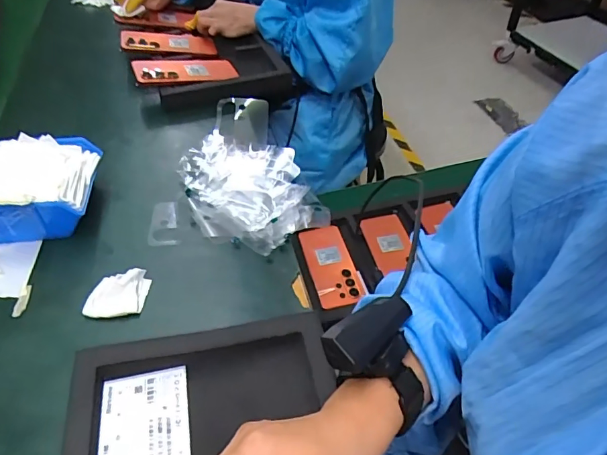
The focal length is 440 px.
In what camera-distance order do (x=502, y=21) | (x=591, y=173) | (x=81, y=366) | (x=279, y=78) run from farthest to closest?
(x=502, y=21) → (x=279, y=78) → (x=81, y=366) → (x=591, y=173)

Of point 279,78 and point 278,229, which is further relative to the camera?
point 279,78

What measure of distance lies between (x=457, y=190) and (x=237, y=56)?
19.10 inches

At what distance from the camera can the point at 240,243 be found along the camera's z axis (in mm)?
506

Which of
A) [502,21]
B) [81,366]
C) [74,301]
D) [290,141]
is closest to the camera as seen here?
[81,366]

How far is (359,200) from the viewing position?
0.858 m

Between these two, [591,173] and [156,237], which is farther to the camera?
[156,237]

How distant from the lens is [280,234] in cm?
51.4

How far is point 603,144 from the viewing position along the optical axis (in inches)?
8.65

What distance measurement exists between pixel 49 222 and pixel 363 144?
2.357 feet

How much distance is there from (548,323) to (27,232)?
50.5 cm

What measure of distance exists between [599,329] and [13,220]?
526mm

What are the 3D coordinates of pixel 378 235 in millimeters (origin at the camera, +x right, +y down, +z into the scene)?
(134, 14, 800)

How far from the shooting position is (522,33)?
1.720 m

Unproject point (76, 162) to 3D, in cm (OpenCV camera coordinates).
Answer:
(-26.7, -7.7, 50.8)

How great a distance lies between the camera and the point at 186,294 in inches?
18.32

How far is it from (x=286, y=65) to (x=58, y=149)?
422mm

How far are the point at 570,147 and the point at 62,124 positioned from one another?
0.638m

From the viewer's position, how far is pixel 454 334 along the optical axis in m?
0.342

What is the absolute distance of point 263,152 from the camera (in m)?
0.585

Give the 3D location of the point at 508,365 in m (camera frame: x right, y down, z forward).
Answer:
(0.125, 0.084, 0.275)

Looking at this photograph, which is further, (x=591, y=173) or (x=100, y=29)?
(x=100, y=29)

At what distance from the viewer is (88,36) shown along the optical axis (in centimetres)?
88.4
